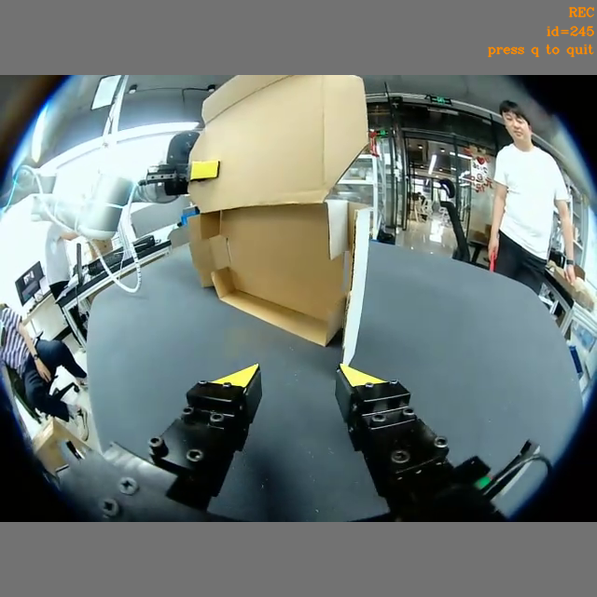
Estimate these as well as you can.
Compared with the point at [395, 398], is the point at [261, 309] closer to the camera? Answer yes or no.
no
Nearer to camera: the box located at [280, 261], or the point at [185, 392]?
The point at [185, 392] is closer.
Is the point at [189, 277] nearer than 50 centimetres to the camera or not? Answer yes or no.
yes
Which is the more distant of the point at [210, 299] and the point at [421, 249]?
The more distant is the point at [421, 249].
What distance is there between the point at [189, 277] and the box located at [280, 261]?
Around 27.7 centimetres.
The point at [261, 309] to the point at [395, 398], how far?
They're about 21.3 centimetres apart.
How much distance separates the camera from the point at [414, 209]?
It's 439.4 centimetres away.
